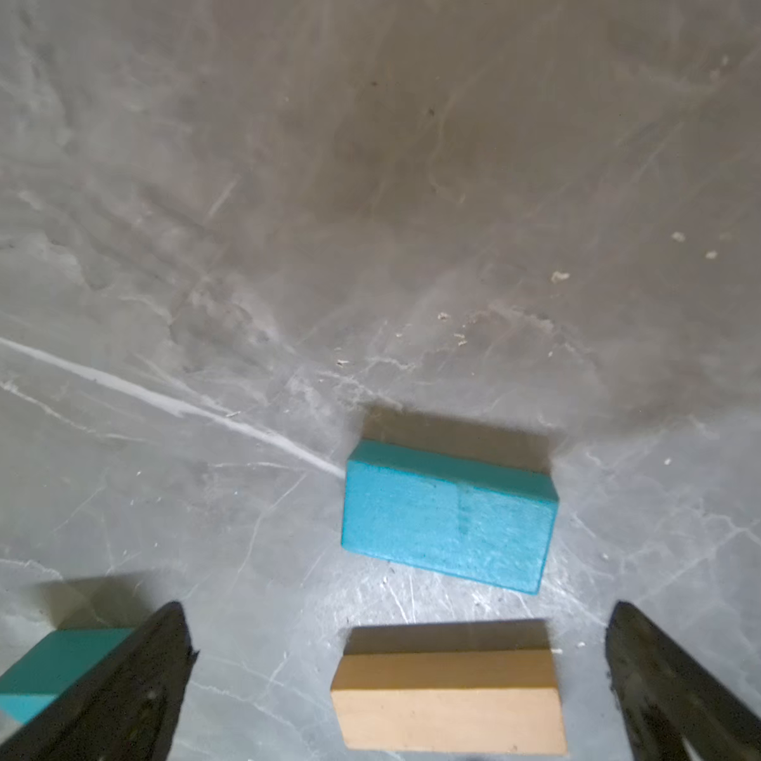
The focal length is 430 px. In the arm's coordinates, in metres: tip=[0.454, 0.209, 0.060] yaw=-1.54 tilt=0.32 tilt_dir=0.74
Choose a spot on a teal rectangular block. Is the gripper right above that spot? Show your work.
Teal rectangular block: pixel (440, 513)
Where the gripper would land: (404, 537)
Gap right in the picture ≈ 0.010 m
Gap up in the picture ≈ 0.008 m
Picture right, in the arm's axes = (cos(yaw), sin(yaw)) = (cos(-1.54), sin(-1.54)) = (0.031, -1.000)
Picture up, in the arm's axes = (-sin(yaw), cos(yaw)) = (1.000, 0.031)
Move = gap right × picture right + gap up × picture up = 0.010 × (0.031, -1.000) + 0.008 × (1.000, 0.031) = (0.008, -0.010) m
New position = tip + move = (0.454, 0.209) + (0.008, -0.010) = (0.462, 0.199) m
Distance to move = √(0.008² + (-0.010)²) = 0.013 m
Lined up (within 0.02 m)? 0.013 < 0.02, so yes
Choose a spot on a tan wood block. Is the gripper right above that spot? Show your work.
Tan wood block: pixel (410, 701)
Where the gripper would land: (404, 537)
Gap right in the picture ≈ 0.003 m
Gap up in the picture ≈ -0.058 m
Picture right, in the arm's axes = (cos(yaw), sin(yaw)) = (cos(-1.54), sin(-1.54)) = (0.031, -1.000)
Picture up, in the arm's axes = (-sin(yaw), cos(yaw)) = (1.000, 0.031)
Move = gap right × picture right + gap up × picture up = 0.003 × (0.031, -1.000) + (-0.058) × (1.000, 0.031) = (-0.058, -0.005) m
New position = tip + move = (0.454, 0.209) + (-0.058, -0.005) = (0.396, 0.204) m
Distance to move = √((-0.058)² + (-0.005)²) = 0.058 m
Lined up (within 0.02 m)? 0.058 ≥ 0.02, so no
